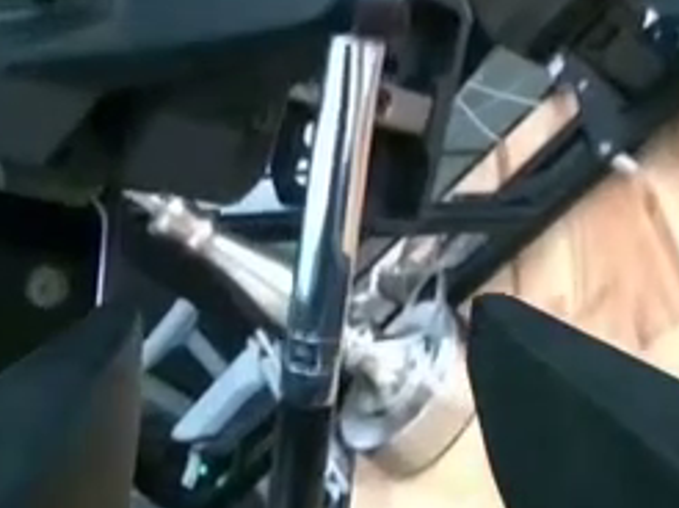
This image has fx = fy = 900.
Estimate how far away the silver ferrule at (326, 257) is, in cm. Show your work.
Actual size ≈ 4.4 cm
Opposite edges: (305, 406), (358, 37)
Apparent size = √((358 - 305)² + (406 - 37)²) = 373 px
Distance = focal length × actual size / apparent size = 900 × 4.4 / 373 = 10.6 cm
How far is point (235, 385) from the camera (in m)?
1.26
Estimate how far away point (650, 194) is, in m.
0.58
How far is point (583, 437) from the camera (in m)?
0.08
